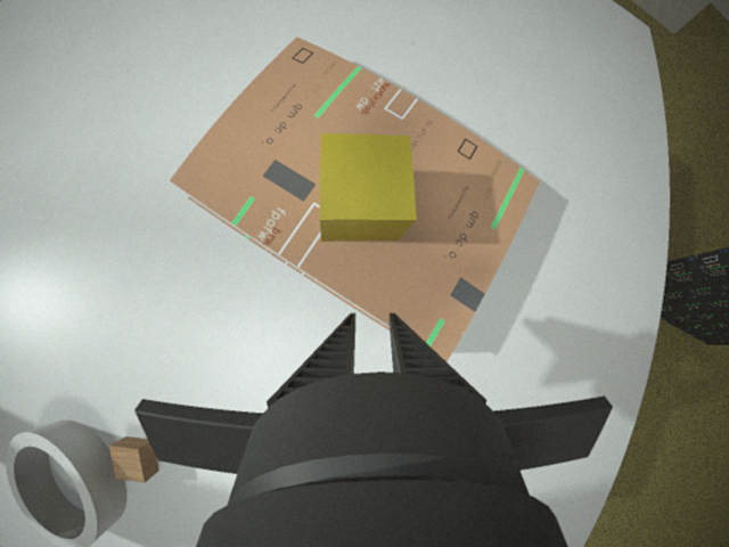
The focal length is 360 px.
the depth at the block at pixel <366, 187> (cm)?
Along the camera's viewing axis, the block at pixel <366, 187> is 17.0 centimetres out.

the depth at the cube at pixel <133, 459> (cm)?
Along the camera's viewing axis, the cube at pixel <133, 459> is 18.8 centimetres out.

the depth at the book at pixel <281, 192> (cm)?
Along the camera's viewing axis, the book at pixel <281, 192> is 21.2 centimetres out.

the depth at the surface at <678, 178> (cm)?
Along the camera's viewing axis, the surface at <678, 178> is 122.8 centimetres out.

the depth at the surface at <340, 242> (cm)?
Along the camera's viewing axis, the surface at <340, 242> is 21.1 centimetres out.

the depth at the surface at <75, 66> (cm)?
Along the camera's viewing axis, the surface at <75, 66> is 24.6 centimetres out.

